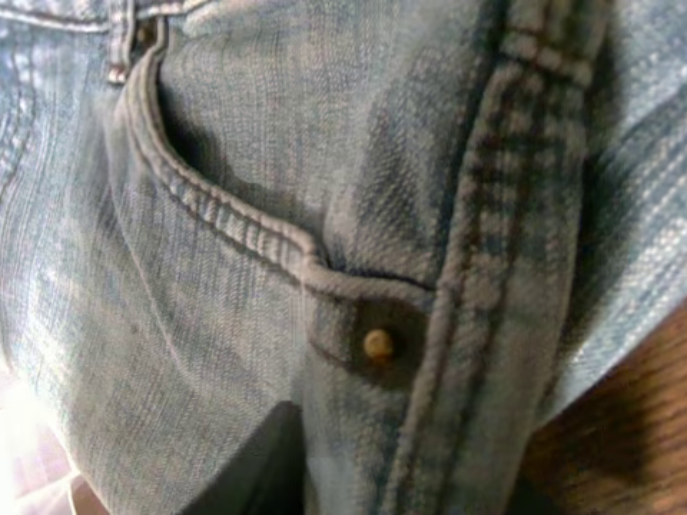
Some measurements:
Input: how far away is the spot at (x=422, y=402) from the camera in this shot
(Unit: centimeters) Leave out the unit.
Output: 7.3
Input: how far away is the spot at (x=534, y=322) from the camera in this shot
(Unit: centimeters) Leave out the unit.
Output: 7.4
Input: how far away is the spot at (x=435, y=241) from the camera in this shot
(Unit: centimeters) Leave out the unit.
Output: 7.6
Input: how far away is the spot at (x=442, y=60) from the camera in this shot
(Unit: centimeters) Leave out the unit.
Output: 7.6
Input: how far away is the spot at (x=445, y=136) from the camera in this shot
(Unit: centimeters) Leave out the unit.
Output: 7.6
Input: how far away is the spot at (x=547, y=72) from the camera in this shot
(Unit: centimeters) Leave out the unit.
Output: 7.4
Input: Let me know the depth of the spot at (x=378, y=468). (Unit: centimeters) Leave out the unit.
Output: 7.4
